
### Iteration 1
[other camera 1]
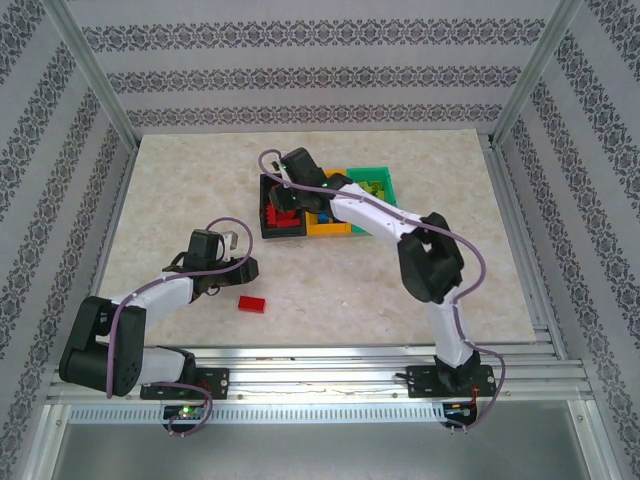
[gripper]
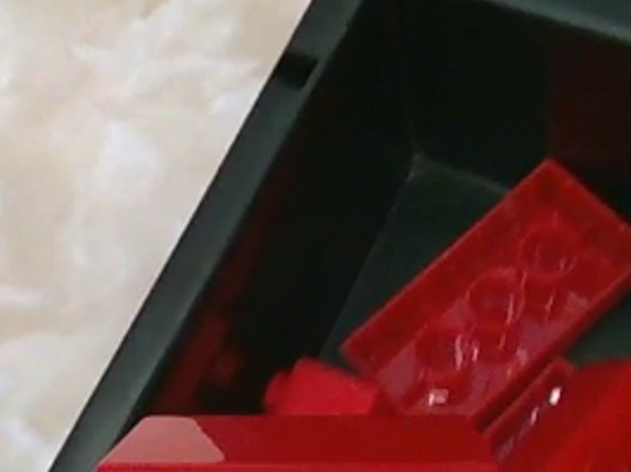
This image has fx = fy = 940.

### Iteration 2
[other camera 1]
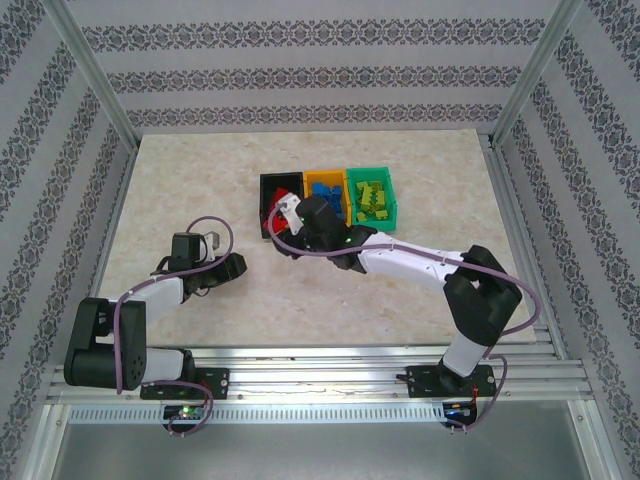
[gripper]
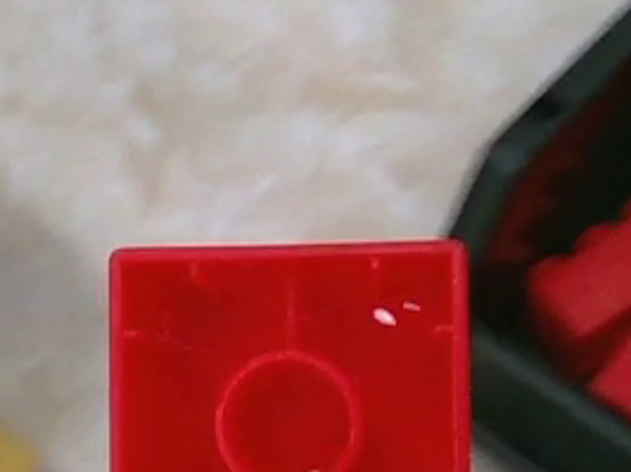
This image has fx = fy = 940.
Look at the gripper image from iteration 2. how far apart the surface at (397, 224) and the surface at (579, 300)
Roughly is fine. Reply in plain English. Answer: I'd say 74 mm.
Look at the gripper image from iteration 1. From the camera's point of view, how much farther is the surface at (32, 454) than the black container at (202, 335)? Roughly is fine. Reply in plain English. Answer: Approximately 71 mm.
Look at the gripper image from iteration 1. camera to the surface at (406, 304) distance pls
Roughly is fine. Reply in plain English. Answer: That's 210 mm.
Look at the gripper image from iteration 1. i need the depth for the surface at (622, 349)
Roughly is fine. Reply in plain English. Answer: Its depth is about 219 mm.
